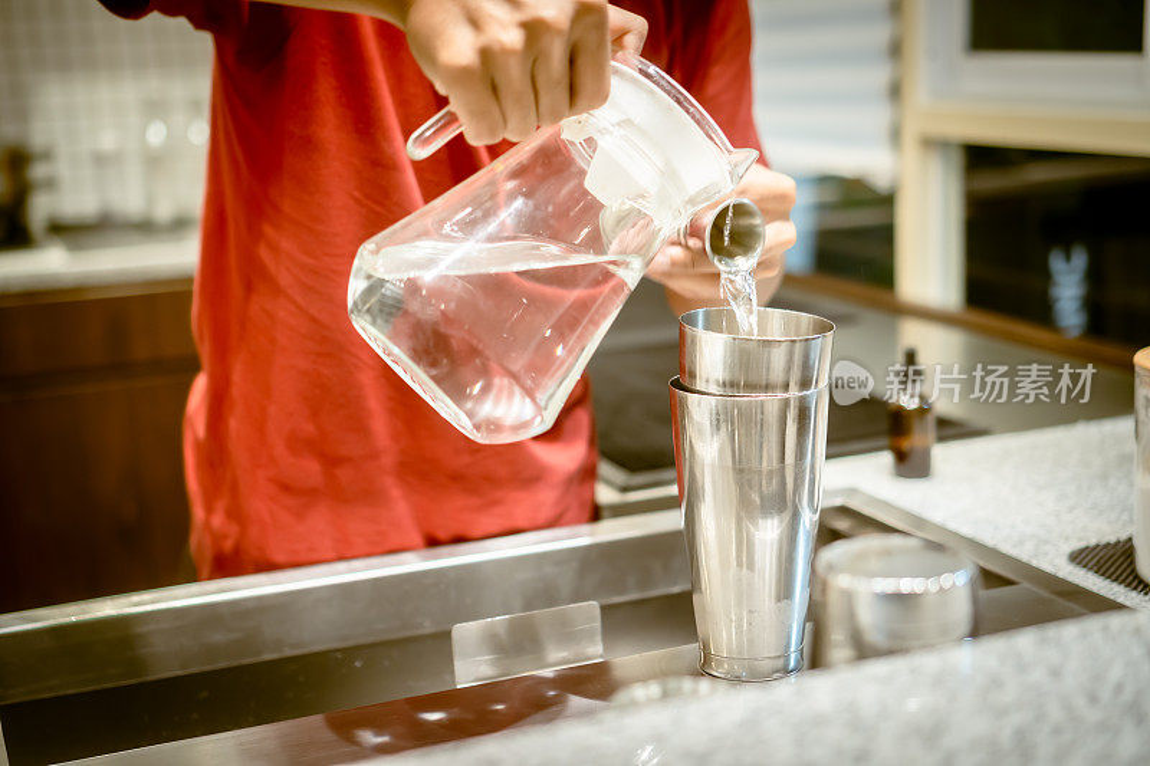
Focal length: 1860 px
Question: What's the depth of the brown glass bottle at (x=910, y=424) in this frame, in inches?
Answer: 59.6 in

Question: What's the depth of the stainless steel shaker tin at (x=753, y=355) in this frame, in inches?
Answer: 40.7 in

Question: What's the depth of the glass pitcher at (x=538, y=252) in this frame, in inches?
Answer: 43.5 in

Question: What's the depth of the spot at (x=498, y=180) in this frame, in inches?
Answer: 44.2 in

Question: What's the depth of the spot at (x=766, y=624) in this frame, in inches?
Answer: 42.0 in

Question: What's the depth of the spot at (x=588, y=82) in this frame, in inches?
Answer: 40.9 in

